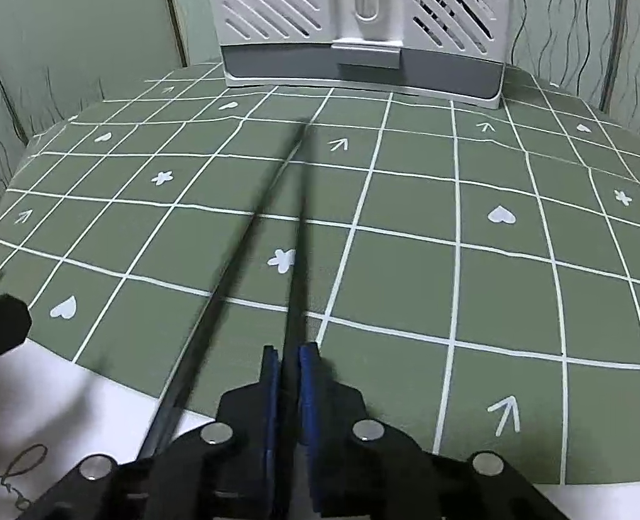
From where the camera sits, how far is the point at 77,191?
222mm

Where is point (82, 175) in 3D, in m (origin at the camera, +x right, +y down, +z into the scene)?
(-0.169, -0.062, 0.236)

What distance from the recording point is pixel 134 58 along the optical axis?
2.320 feet

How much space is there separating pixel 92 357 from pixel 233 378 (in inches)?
2.51

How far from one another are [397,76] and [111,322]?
0.263m

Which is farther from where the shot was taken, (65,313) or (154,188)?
(154,188)

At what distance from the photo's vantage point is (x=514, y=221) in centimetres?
17.6

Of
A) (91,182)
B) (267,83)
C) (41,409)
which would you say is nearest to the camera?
(41,409)

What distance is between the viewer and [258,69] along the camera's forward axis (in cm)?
30.4

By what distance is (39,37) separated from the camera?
1.593 ft

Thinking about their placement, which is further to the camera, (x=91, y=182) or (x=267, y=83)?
(x=267, y=83)

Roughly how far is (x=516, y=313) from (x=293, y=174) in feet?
0.445

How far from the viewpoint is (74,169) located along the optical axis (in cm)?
24.3

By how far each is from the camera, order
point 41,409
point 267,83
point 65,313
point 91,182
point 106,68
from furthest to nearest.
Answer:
point 106,68 > point 267,83 > point 91,182 > point 65,313 > point 41,409

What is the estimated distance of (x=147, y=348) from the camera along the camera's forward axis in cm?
14.0

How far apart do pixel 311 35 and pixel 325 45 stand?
0.013m

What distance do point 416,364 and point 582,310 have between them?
82mm

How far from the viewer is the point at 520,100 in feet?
0.946

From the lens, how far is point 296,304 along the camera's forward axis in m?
0.150

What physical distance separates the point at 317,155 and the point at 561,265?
0.481 feet

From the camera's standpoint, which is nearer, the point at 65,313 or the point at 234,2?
the point at 65,313

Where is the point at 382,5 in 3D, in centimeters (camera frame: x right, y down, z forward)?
(5.1, -18.9, 24.1)

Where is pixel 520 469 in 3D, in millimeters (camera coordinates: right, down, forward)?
(68, 68, 101)
